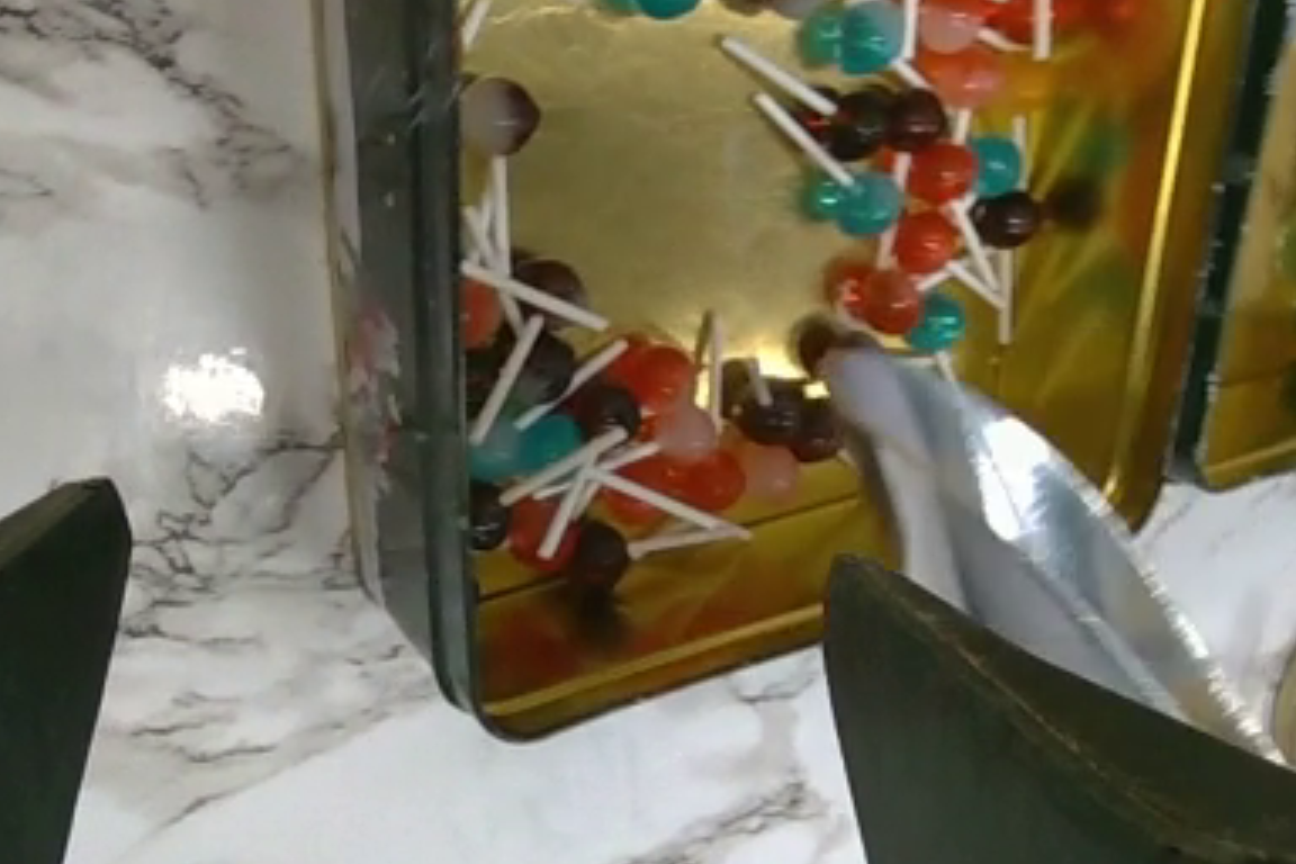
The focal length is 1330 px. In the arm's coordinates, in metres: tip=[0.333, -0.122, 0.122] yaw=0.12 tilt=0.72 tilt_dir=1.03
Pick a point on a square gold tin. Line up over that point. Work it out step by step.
Square gold tin: pixel (653, 180)
Where the gripper would land: (200, 363)
Gap right in the picture ≈ 0.091 m
Gap up in the picture ≈ 0.027 m
Picture right, in the arm's axes = (cos(yaw), sin(yaw)) = (cos(0.12), sin(0.12)) = (0.993, 0.120)
Picture up, in the arm's axes = (-sin(yaw), cos(yaw)) = (-0.120, 0.993)
Move = gap right * picture right + gap up * picture up = 0.091 * (0.993, 0.120) + 0.027 * (-0.120, 0.993) = (0.087, 0.038) m
Goal = tip + move = (0.333, -0.122) + (0.087, 0.038) = (0.420, -0.084) m
Length of the move = sqrt(0.087^2 + 0.038^2) = 0.095 m
Lined up before moving (within 0.02 m)? 0.095 >= 0.02, so no
